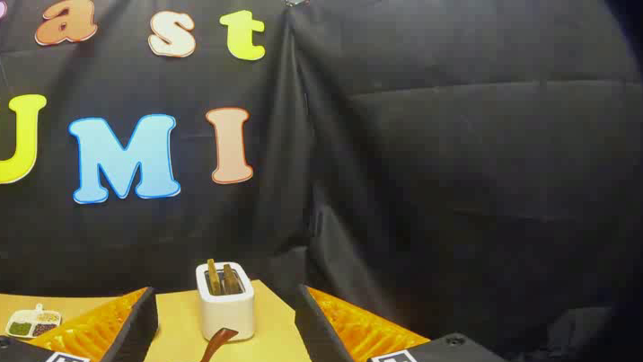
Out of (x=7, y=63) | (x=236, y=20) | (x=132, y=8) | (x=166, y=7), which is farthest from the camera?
(x=236, y=20)

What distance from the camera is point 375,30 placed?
952 millimetres

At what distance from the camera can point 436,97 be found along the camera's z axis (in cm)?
83.2

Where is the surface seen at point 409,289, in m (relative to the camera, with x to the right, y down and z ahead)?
(0.335, 0.415, 0.914)

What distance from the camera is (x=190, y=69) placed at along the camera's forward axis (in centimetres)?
93.6

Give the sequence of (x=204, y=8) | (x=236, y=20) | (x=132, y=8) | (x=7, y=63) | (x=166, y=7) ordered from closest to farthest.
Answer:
1. (x=7, y=63)
2. (x=132, y=8)
3. (x=166, y=7)
4. (x=204, y=8)
5. (x=236, y=20)

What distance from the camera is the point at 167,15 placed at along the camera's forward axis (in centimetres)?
86.1

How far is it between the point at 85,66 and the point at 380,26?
1078 mm

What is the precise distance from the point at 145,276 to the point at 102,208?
30.4 centimetres

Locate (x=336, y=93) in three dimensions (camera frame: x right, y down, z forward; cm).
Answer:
(7.7, -39.1, 112.5)

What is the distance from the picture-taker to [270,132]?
117.9 centimetres

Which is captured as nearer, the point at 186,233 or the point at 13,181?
the point at 13,181

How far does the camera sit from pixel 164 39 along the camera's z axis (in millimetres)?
854

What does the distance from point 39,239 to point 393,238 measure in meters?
1.17

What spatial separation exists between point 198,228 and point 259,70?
80.8 cm

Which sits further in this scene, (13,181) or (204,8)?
(204,8)

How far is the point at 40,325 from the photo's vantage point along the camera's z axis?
0.38 m

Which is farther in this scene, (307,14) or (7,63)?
(307,14)

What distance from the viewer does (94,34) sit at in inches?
25.58

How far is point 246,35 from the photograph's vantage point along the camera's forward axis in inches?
44.56

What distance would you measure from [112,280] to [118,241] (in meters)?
0.16

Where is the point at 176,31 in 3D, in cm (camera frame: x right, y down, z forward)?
(-52.2, -68.1, 89.1)

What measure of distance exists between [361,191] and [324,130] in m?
0.33
